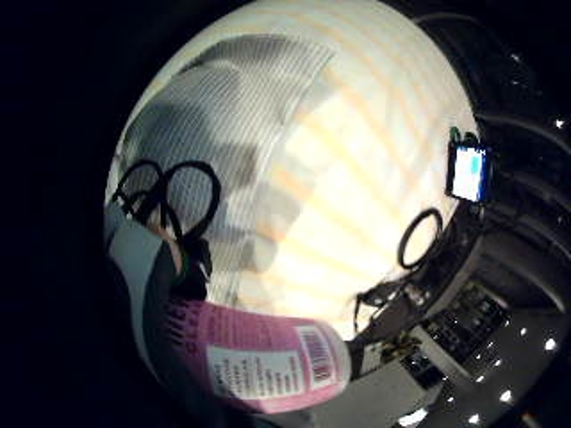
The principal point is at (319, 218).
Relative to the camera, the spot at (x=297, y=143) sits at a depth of one hundred thirty-four millimetres.
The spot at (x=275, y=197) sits one hundred forty-nine millimetres from the camera.
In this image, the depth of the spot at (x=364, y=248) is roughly two hundred eighteen millimetres.
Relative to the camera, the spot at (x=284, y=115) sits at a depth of one hundred ten millimetres.
